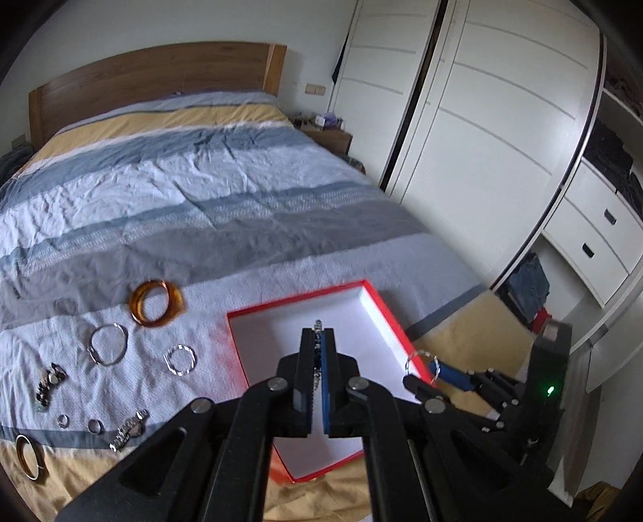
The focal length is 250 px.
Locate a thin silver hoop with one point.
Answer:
(107,344)

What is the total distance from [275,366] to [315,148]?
82.6 cm

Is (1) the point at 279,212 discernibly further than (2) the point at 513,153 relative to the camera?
No

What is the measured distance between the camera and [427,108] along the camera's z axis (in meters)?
1.03

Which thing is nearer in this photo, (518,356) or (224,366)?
(224,366)

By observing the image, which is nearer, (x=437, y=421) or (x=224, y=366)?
(x=437, y=421)

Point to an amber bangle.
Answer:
(156,302)

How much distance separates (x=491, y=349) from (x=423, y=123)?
48.83 inches

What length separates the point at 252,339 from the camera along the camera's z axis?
294 mm

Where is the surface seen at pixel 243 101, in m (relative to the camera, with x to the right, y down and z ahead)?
(-0.410, -0.936, 1.089)

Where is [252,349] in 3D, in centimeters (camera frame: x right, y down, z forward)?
(-8.0, 9.8, 28.4)

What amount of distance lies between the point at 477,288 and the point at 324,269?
0.36 meters

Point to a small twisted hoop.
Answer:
(181, 359)

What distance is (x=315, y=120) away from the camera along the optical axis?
161.0 cm

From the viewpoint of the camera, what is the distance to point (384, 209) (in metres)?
0.61

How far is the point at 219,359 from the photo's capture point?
0.871ft

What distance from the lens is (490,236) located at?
3.108ft

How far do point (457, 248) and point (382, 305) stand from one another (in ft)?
3.38

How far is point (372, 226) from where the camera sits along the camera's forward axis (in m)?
0.54

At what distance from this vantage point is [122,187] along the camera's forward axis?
0.48 meters
